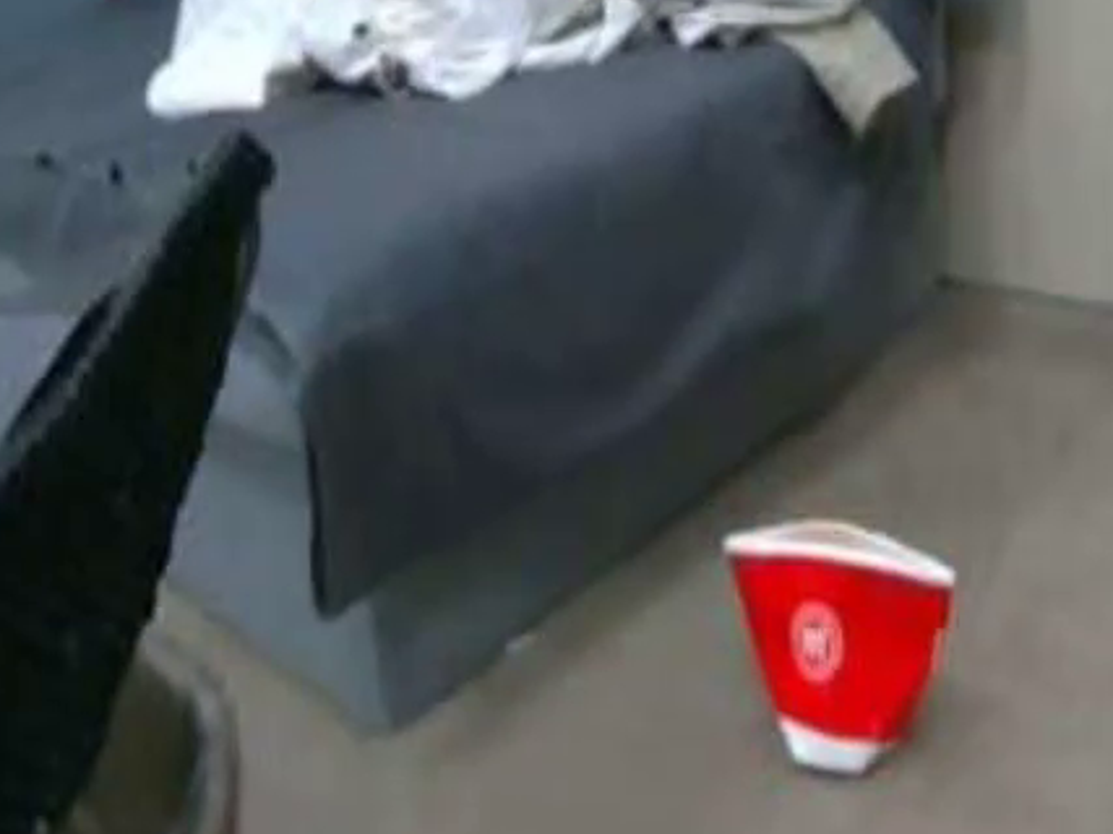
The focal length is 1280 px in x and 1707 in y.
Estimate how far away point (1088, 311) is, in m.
1.299
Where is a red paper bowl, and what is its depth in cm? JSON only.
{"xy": [843, 605], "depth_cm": 78.7}
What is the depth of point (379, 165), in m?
0.929
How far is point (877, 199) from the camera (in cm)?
115.2
